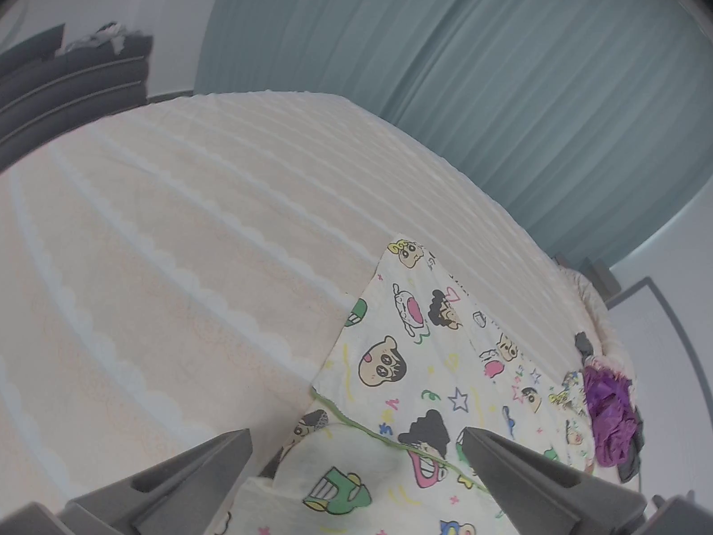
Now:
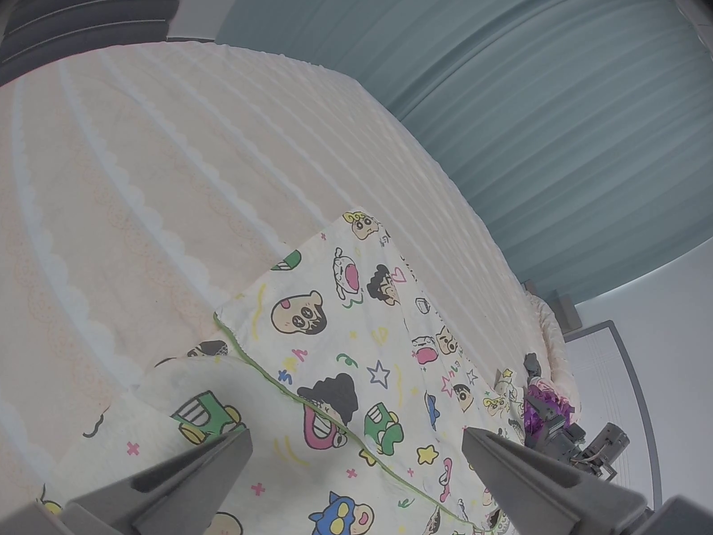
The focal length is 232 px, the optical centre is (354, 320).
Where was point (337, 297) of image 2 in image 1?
[407, 336]
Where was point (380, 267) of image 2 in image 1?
[436, 292]
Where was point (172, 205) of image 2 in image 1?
[230, 281]
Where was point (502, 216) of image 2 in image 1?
[519, 194]
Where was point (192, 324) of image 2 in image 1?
[289, 401]
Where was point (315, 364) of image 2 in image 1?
[407, 408]
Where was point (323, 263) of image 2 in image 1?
[386, 304]
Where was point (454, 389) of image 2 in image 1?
[523, 394]
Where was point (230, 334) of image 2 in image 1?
[329, 403]
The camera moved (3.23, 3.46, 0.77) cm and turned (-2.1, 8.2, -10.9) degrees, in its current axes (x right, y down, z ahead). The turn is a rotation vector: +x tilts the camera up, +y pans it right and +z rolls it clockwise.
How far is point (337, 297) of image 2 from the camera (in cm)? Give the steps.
Same point in image 1: (407, 336)
Lens distortion: small
Without the rotation = (407, 336) rotated by (2.1, -8.2, 10.9) degrees = (370, 334)
Disparity in y = 334 - 297 = 37 px
Pixels from centre = 334 - 320 = 14 px
Depth = (focal length * move down - pixels from centre * move ahead) / disparity = (232 * 3.46 - 14 * 0.77) / 37 = (802.72 - 10.78) / 37 = 791.94 / 37 = 21.4 cm
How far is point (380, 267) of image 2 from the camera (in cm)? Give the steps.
Same point in image 1: (436, 292)
Lens distortion: small
Without the rotation = (436, 292) rotated by (2.1, -8.2, 10.9) degrees = (405, 297)
Disparity in y = 297 - 267 = 30 px
Pixels from centre = 297 - 320 = -23 px
Depth = (focal length * move down - pixels from centre * move ahead) / disparity = (232 * 3.46 - (-23) * 0.77) / 30 = (802.72 - (-17.71)) / 30 = 820.43 / 30 = 27.3 cm
